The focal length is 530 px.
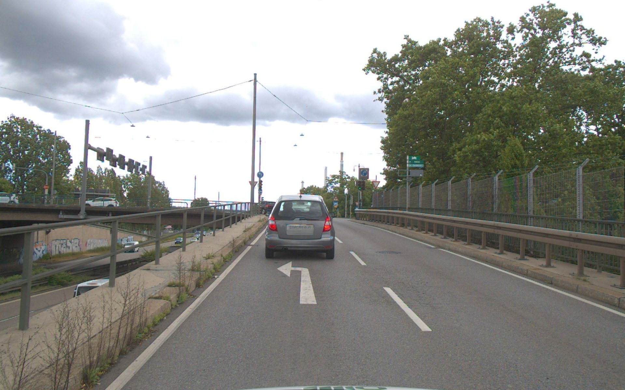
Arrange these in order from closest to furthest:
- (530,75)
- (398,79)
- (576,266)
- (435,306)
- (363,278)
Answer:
1. (435,306)
2. (363,278)
3. (576,266)
4. (530,75)
5. (398,79)

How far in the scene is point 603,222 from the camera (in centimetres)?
1066

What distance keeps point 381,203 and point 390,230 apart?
12.7 metres

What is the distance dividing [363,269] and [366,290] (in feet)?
8.27

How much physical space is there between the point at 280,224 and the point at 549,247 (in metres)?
6.06

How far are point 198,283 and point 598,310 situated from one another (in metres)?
6.10

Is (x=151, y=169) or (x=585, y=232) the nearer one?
(x=585, y=232)

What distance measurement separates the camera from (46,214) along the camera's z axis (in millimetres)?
50154

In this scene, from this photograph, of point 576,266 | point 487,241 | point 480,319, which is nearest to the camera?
point 480,319

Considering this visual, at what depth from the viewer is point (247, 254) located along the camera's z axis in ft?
46.0

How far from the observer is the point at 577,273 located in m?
10.1

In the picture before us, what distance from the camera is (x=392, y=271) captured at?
1123cm

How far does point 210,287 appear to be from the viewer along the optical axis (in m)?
8.79

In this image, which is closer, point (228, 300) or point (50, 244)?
point (228, 300)

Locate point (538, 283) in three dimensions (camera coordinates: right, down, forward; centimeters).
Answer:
(411, 164, 978)

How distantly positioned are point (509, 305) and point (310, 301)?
9.57 feet

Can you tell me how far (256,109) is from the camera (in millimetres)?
45817

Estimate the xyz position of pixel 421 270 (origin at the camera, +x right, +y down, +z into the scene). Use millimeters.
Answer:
(2246, 1625, 11392)

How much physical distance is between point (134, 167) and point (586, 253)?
60712mm

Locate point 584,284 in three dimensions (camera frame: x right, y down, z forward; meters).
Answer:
(4.54, 1.49, 8.92)

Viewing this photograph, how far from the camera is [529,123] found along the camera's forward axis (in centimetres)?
2677

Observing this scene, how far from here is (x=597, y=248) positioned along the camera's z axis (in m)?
9.48

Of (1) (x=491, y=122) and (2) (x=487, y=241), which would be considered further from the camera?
(1) (x=491, y=122)
